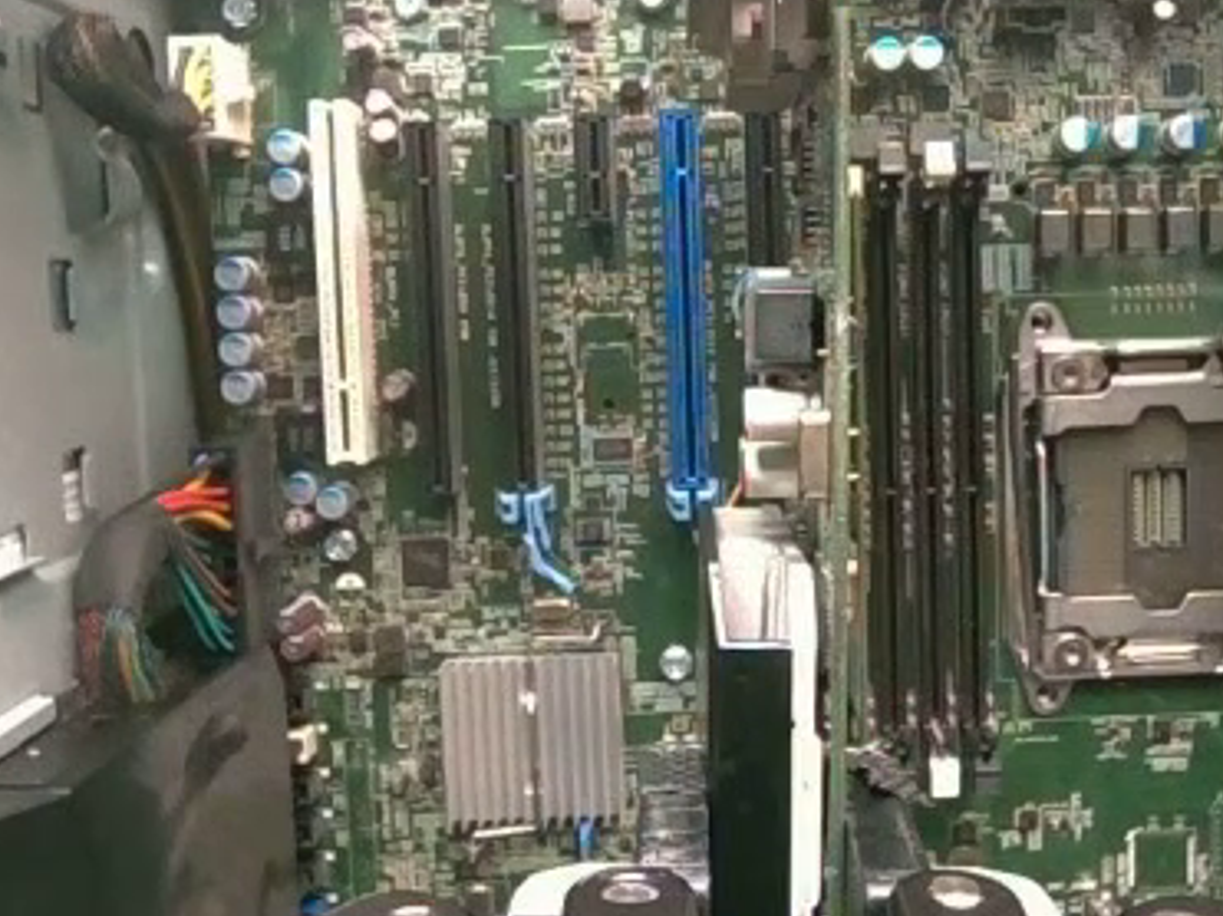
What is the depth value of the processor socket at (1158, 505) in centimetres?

Somewhere near 32.3 centimetres.

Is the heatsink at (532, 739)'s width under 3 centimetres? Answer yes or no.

no

